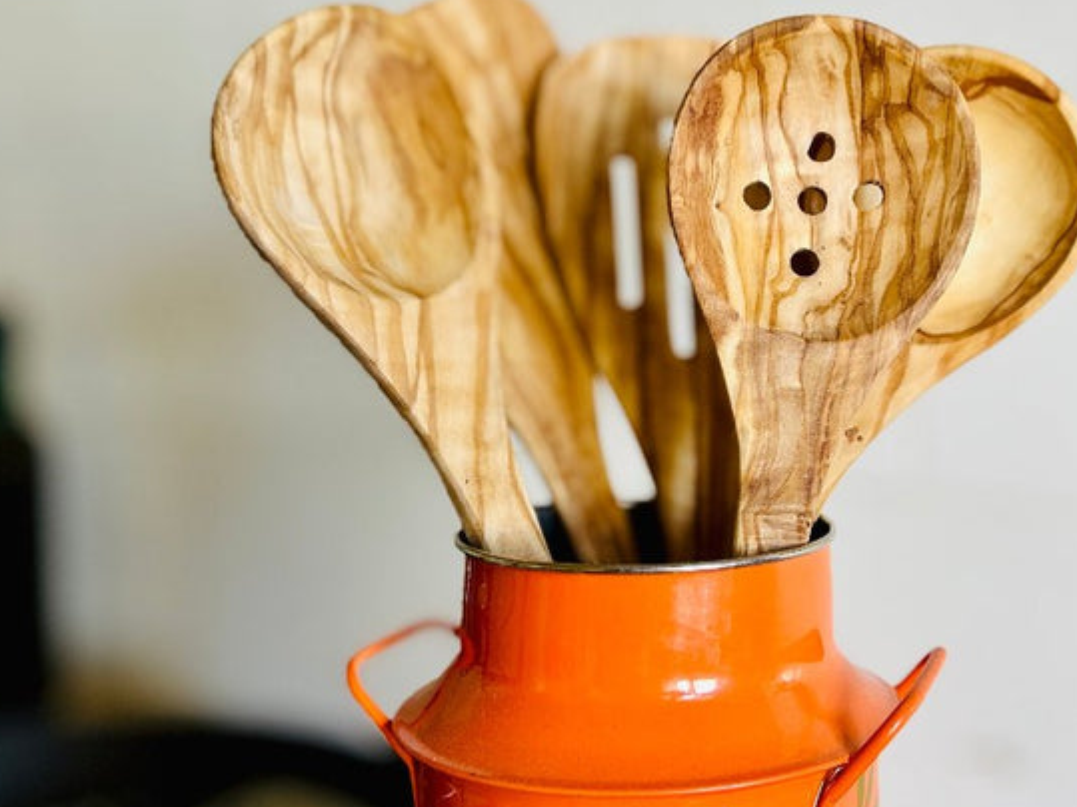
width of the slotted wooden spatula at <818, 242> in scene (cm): 6.1
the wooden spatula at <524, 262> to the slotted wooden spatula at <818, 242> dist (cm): 10.4
